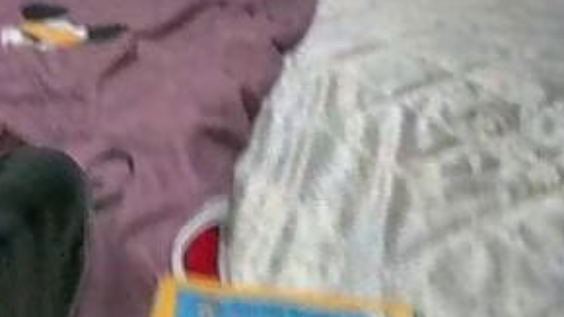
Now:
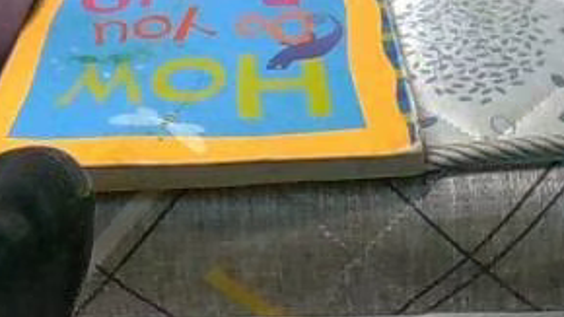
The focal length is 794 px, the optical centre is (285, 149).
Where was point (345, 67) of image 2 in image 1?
out of view
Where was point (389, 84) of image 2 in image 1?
out of view
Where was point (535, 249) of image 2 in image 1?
out of view
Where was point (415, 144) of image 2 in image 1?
out of view
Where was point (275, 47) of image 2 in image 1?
out of view
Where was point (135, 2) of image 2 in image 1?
out of view
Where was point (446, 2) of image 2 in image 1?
out of view
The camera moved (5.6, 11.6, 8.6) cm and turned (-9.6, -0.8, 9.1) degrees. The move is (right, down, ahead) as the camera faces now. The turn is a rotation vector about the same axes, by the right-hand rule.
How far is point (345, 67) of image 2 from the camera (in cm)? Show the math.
Match in image 1: out of view, so can't triangulate
Depth ≈ 32.4 cm
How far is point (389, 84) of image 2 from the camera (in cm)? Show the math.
Match in image 1: out of view, so can't triangulate
Depth ≈ 31.3 cm
